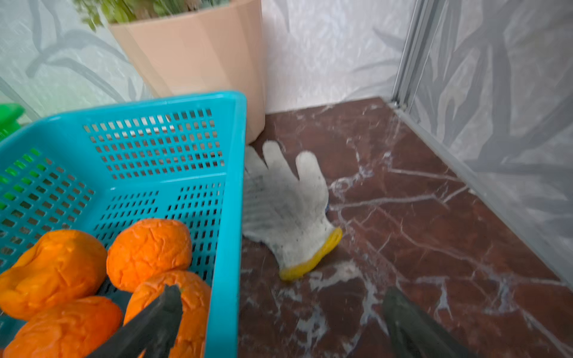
Input: Say whether the arm needs to shift left or right to align with the blue basket at x=229, y=186. Use a full sentence.
Output: From the hand's current position, the blue basket at x=229, y=186 is to the left.
Input: If we only count the gripper's forward direction, how far is the blue basket at x=229, y=186 from the fingertips (centimeters)? Use a full sentence.
Output: The blue basket at x=229, y=186 lies ahead of the gripper tips, along the gripper axis, by 6.0 centimetres.
